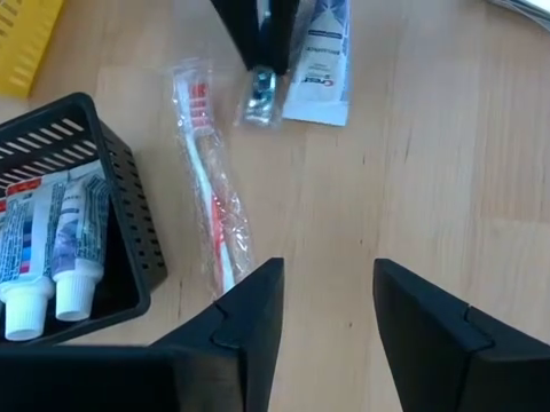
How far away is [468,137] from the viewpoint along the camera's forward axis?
200mm

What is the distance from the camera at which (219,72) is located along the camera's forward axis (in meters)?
0.23

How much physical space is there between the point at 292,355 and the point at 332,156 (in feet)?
0.38

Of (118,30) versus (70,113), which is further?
(118,30)

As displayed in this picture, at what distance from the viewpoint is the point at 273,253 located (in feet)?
0.71

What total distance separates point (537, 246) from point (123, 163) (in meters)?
0.23

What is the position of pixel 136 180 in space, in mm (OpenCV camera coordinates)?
(-82, -15, 226)

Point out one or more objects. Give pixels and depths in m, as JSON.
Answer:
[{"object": "toothbrush", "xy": [210, 188], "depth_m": 0.224}, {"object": "black basket", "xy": [130, 229], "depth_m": 0.178}]

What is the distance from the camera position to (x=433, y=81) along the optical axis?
0.673ft

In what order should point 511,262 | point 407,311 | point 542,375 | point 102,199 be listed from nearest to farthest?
point 542,375
point 407,311
point 511,262
point 102,199

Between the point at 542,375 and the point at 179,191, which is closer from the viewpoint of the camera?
the point at 542,375

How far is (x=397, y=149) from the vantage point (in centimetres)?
20.7

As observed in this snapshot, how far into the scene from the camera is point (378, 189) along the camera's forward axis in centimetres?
20.7

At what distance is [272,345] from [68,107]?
16.7 cm

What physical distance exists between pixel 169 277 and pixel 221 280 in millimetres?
33

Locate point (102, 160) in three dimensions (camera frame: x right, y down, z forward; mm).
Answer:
(-82, -22, 181)

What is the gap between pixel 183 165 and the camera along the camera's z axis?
0.755ft

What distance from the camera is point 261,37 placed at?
20.9cm
